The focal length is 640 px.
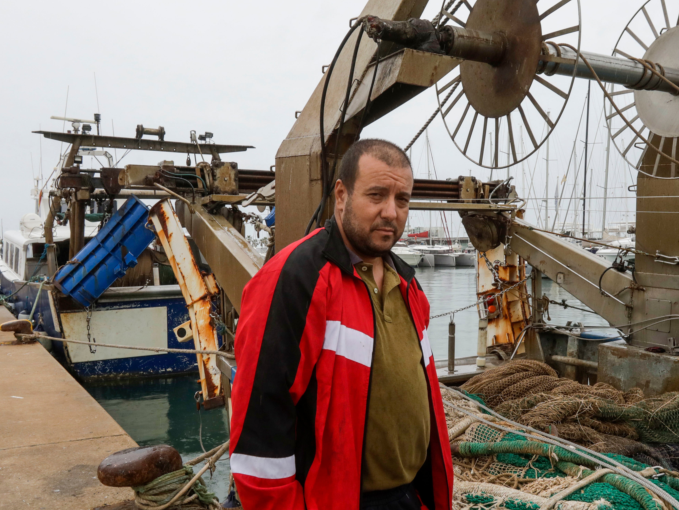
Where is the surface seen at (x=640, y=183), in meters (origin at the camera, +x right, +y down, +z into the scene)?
(3.03, -0.72, 6.31)

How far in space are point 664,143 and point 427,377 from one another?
4.84 meters

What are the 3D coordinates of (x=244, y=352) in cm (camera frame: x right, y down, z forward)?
(-23, 24, 159)

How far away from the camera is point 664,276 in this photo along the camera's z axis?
6.08 meters

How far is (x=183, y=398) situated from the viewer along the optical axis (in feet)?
44.0

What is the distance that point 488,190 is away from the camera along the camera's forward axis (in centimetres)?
871

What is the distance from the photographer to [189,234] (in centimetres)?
790

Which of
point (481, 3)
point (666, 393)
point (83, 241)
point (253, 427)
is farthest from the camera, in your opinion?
point (83, 241)

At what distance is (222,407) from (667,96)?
8236mm

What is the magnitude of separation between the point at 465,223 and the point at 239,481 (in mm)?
7991

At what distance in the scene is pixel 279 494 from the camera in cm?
150

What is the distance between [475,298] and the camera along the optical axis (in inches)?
932

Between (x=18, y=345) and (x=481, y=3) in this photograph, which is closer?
(x=481, y=3)

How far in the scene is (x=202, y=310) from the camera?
25.2ft

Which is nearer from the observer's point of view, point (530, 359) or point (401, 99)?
point (401, 99)

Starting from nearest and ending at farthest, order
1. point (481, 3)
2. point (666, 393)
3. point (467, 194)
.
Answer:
point (481, 3) → point (666, 393) → point (467, 194)

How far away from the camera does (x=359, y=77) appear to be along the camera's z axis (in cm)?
348

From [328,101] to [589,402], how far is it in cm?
232

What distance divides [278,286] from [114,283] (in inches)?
547

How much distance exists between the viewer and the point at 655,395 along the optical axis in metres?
5.76

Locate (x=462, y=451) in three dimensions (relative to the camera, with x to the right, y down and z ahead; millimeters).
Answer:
(609, 967, 3085)

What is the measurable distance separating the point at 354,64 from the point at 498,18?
847 mm
